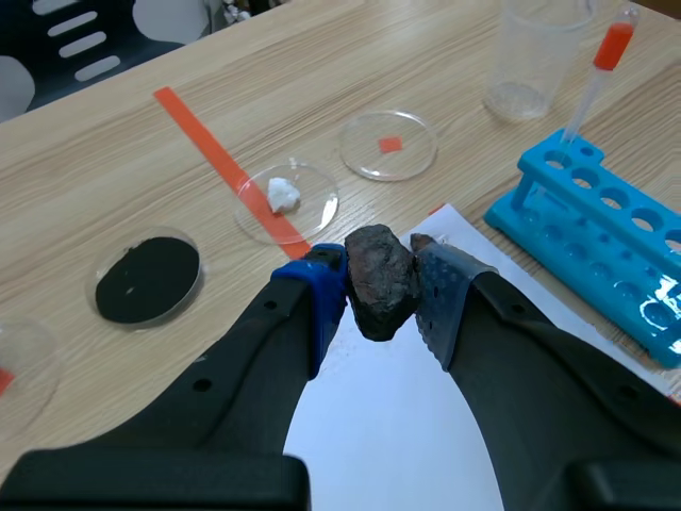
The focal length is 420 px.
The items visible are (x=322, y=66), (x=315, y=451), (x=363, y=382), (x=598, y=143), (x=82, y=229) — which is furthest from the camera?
(x=322, y=66)

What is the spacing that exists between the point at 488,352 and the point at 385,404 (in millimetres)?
184

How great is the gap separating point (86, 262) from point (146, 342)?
99 mm

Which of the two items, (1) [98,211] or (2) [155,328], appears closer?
(2) [155,328]

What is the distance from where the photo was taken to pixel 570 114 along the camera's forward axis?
41.4 centimetres

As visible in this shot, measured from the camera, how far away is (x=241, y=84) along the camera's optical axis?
46.6 centimetres

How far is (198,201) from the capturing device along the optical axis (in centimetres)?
37.5

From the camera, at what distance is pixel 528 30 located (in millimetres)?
351

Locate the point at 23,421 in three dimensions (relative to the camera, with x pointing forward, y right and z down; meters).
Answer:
(0.276, -0.214, 0.105)

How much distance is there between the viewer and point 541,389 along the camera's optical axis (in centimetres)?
8.1

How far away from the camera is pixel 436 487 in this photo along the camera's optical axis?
245 mm

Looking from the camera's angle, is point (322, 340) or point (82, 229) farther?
point (82, 229)

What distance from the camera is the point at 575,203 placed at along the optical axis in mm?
266

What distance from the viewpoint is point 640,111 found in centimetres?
41.3

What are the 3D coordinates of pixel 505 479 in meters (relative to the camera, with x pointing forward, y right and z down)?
(0.095, 0.037, 0.050)

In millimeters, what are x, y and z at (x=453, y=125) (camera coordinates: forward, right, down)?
(413, 108, -137)

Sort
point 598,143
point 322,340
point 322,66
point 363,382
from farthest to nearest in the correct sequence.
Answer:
point 322,66
point 598,143
point 363,382
point 322,340

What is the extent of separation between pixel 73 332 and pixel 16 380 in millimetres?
46

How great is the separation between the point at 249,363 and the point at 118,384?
0.255m

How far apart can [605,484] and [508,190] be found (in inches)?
13.70

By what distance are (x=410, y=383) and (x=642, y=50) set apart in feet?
1.553

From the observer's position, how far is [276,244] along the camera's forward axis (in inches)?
13.56

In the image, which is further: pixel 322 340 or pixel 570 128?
pixel 570 128
